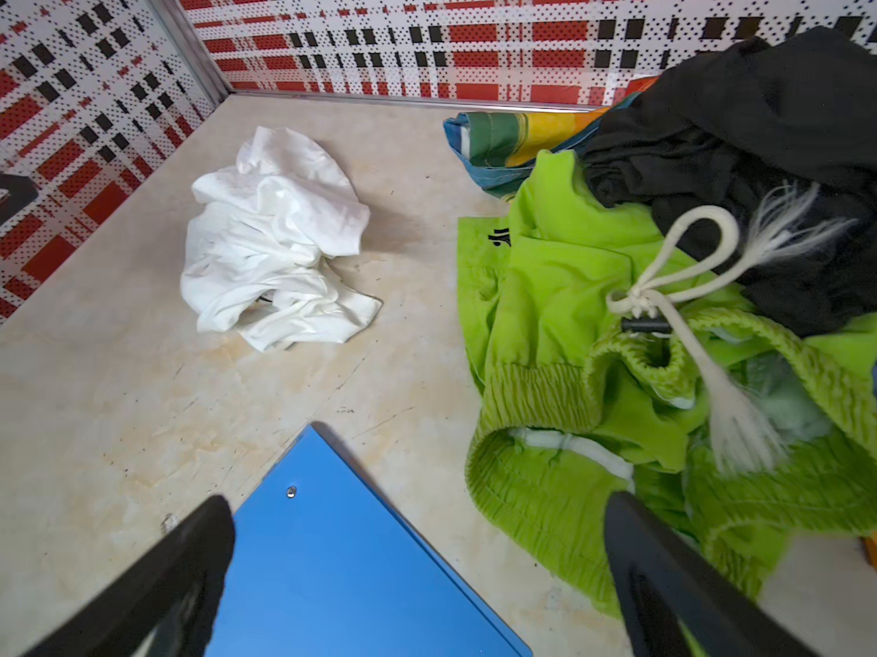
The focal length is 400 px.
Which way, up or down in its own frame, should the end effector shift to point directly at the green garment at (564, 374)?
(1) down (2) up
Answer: (1)
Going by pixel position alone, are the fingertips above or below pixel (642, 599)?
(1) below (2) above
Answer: (2)
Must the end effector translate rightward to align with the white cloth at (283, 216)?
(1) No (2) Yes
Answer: (1)
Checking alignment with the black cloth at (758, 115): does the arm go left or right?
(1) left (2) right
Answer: (2)
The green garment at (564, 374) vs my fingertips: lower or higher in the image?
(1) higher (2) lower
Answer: (1)
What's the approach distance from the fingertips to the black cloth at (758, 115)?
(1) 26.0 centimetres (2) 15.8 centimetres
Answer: (2)
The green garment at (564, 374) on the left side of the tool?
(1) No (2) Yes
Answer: (1)
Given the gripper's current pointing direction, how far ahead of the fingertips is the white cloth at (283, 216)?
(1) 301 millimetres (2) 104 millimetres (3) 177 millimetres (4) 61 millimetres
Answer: (1)
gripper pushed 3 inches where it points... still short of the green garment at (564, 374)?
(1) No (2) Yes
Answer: (2)
